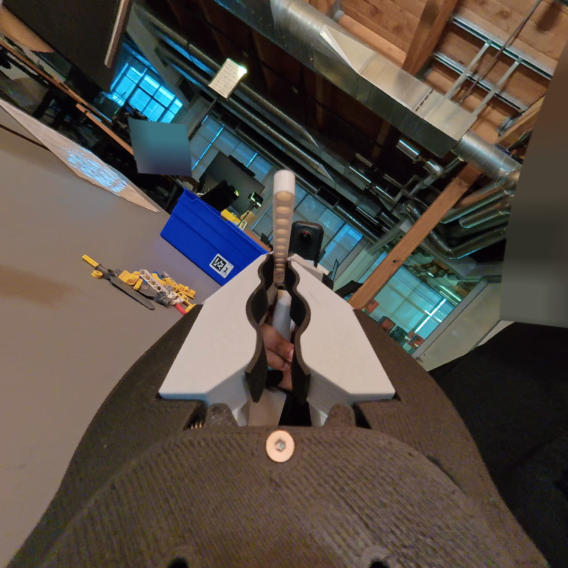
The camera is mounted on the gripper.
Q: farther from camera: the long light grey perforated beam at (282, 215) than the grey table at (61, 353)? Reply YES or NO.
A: NO
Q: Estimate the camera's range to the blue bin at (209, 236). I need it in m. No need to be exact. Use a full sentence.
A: The blue bin at (209, 236) lies at roughly 0.5 m from the camera.
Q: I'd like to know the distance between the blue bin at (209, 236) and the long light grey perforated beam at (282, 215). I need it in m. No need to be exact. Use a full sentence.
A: The direct distance between the blue bin at (209, 236) and the long light grey perforated beam at (282, 215) works out to 0.4 m.
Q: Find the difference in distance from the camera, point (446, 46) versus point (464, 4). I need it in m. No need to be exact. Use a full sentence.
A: The distance from the camera to point (446, 46) minus the distance to point (464, 4) comes out to 0.3 m.
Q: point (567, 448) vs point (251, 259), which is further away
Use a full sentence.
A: Between point (567, 448) and point (251, 259), the more distant from the lens is point (251, 259).
